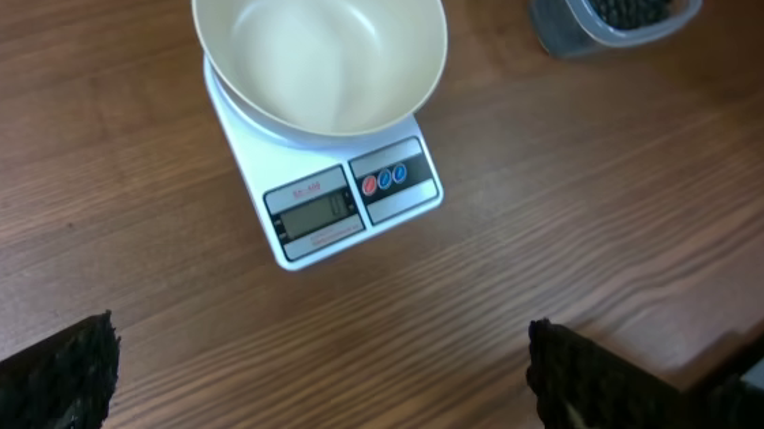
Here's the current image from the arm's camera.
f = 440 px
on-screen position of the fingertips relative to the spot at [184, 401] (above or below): above
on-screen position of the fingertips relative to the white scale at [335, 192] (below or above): below
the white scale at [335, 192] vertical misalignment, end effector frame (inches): down: 3.3
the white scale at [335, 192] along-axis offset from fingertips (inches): 9.3
